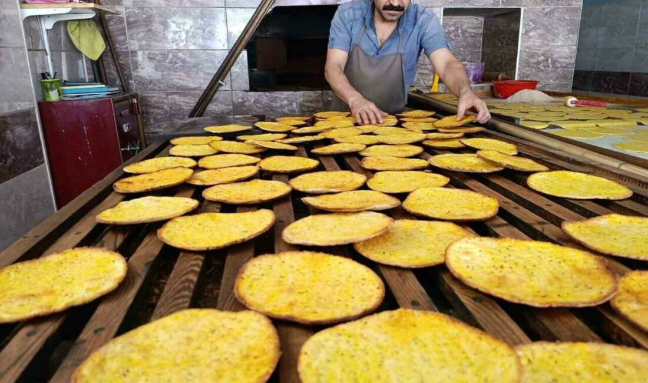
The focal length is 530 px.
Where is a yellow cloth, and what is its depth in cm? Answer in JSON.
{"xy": [86, 38], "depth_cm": 253.4}
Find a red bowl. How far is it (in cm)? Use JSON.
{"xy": [512, 86], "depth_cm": 240.5}
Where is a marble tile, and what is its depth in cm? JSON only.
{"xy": [177, 28], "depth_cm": 272.7}
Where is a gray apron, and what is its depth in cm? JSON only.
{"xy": [375, 78], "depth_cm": 213.4}
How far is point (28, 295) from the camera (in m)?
0.89
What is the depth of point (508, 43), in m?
2.96
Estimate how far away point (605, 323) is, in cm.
85.9
